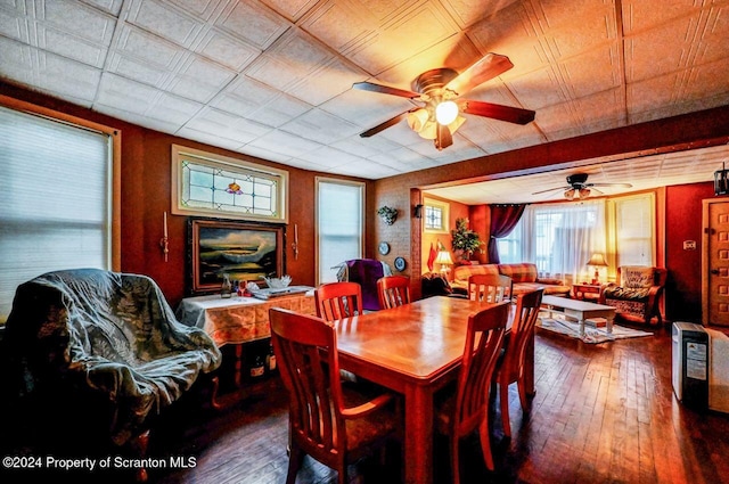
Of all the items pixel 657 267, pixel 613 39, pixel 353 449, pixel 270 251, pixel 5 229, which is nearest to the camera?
pixel 353 449

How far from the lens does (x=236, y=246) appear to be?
3447 millimetres

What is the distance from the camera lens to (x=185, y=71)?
1.94m

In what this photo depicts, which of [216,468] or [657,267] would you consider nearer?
[216,468]

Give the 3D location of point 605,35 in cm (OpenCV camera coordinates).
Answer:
(130, -111, 159)

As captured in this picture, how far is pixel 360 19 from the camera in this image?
1.49 meters

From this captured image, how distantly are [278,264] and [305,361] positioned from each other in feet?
8.69

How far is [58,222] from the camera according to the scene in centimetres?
238

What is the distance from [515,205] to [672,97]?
17.2ft

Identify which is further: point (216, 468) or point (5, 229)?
point (5, 229)

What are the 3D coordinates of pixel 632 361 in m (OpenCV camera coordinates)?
(2.96, 1.32, 3.25)

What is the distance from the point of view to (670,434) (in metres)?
2.00

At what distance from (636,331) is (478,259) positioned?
138 inches

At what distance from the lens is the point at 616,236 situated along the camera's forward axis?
19.7 ft

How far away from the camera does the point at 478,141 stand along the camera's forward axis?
320 cm

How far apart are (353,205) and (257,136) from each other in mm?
2041

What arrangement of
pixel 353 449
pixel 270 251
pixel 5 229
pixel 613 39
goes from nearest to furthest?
pixel 353 449 < pixel 613 39 < pixel 5 229 < pixel 270 251

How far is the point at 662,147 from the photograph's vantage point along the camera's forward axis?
8.66 feet

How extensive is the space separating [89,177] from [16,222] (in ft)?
1.93

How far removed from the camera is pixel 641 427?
6.79 feet

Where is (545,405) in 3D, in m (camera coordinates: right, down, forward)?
(1.45, 1.32, 2.38)

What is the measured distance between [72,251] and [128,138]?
1.10 meters
